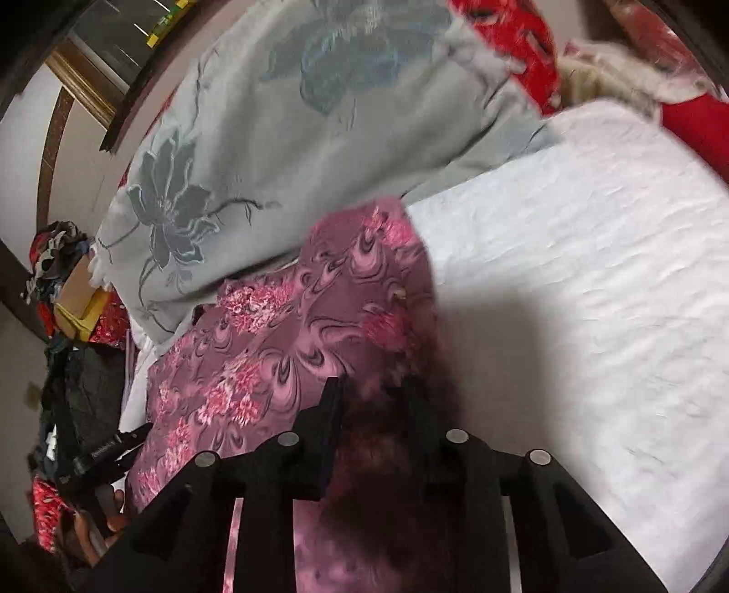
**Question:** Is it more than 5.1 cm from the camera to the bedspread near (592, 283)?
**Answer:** yes

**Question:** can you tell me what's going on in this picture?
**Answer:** a black gripper is at a purple and pink floral cloth on a white-covered surface, with a grey flowered fabric behind it and a pile of clutter off to the left.

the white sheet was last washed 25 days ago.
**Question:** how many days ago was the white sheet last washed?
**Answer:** 25 days ago

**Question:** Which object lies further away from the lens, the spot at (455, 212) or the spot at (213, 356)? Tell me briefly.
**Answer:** The spot at (213, 356), by depth.

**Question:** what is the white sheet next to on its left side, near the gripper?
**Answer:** the white sheet is next to a purple cloth with pink flowers.

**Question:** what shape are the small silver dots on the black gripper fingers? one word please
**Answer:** round

